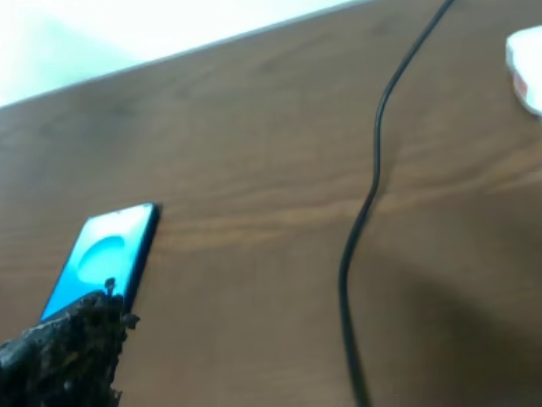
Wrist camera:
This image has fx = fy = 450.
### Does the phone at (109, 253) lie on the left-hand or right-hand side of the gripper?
Confirmed: left.

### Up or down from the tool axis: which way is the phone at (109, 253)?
It's down.

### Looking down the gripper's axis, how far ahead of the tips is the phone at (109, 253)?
About 22.7 cm.

